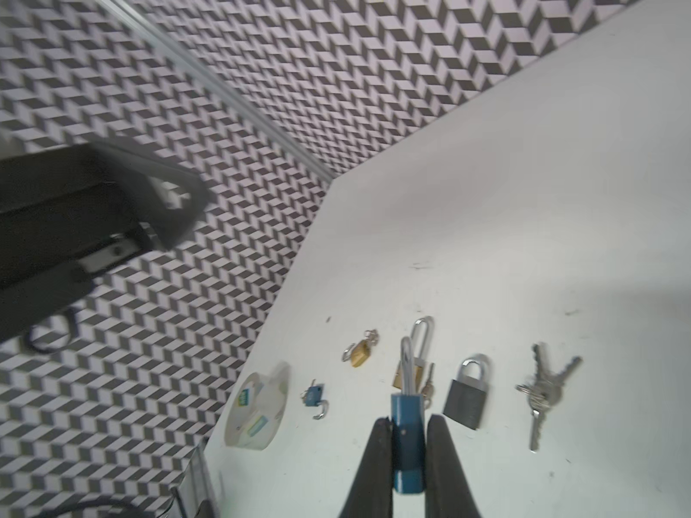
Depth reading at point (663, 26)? 8.7 inches.
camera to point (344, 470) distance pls 11.9 inches.
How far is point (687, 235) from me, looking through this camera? 5.6 inches.
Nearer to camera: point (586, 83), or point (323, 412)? Point (586, 83).
